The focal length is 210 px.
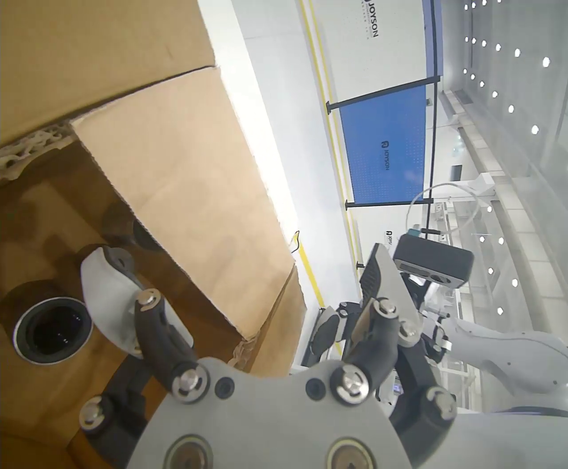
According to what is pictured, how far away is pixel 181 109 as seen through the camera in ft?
0.43

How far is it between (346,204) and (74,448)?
3.64 meters

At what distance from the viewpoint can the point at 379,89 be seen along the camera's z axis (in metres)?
2.21

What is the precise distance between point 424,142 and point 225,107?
299.5cm

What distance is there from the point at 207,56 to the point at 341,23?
2803 mm

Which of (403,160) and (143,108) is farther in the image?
(403,160)

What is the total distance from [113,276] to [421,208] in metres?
3.77

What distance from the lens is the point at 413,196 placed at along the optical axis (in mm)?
2873

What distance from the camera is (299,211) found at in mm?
2244

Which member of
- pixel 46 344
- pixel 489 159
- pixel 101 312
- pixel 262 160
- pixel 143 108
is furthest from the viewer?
pixel 489 159

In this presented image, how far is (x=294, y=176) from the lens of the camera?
211.2 cm

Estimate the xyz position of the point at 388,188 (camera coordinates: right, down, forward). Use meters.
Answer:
(1.634, -0.692, 2.941)

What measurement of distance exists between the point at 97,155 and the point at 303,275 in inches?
93.43

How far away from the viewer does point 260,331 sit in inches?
9.31

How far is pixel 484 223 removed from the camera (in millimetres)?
4516

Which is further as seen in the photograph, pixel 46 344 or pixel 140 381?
pixel 46 344

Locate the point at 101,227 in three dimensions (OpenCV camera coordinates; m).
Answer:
(-0.184, -0.012, 0.224)

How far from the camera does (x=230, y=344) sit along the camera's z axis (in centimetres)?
22.9

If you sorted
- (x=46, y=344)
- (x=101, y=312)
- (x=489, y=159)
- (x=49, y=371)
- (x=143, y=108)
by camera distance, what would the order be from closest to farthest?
(x=101, y=312) → (x=143, y=108) → (x=46, y=344) → (x=49, y=371) → (x=489, y=159)

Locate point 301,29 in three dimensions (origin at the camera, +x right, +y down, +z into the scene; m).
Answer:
(0.302, -2.132, 2.058)

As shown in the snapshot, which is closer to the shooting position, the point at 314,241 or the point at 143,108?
the point at 143,108

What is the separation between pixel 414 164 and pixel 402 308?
316.0cm

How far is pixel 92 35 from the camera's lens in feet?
0.27
